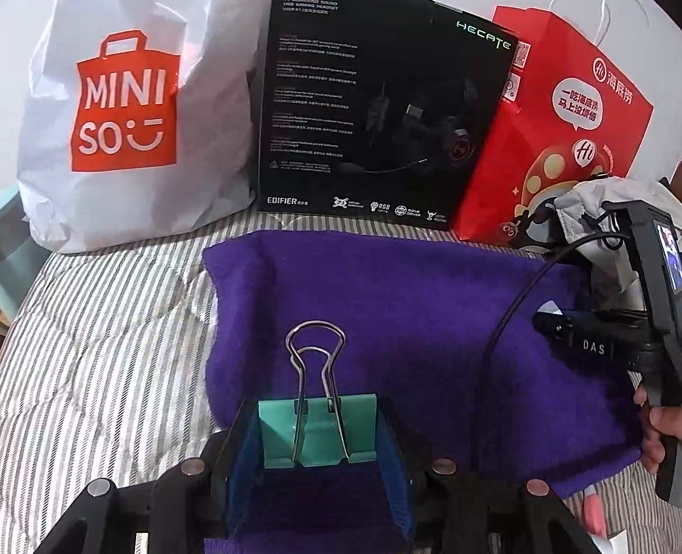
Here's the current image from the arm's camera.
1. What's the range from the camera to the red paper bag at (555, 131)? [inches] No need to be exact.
The estimated depth of the red paper bag at (555, 131) from the camera is 10 inches.
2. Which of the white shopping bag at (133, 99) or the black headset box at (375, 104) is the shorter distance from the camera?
Between the white shopping bag at (133, 99) and the black headset box at (375, 104), the one more in the foreground is the white shopping bag.
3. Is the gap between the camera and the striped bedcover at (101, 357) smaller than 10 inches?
yes
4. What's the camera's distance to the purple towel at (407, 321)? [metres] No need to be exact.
The range from the camera to the purple towel at (407, 321) is 0.24 metres.
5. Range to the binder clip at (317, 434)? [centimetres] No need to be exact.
Relative to the camera, the binder clip at (317, 434) sits at a depth of 10 centimetres.
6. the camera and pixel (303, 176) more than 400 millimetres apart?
no
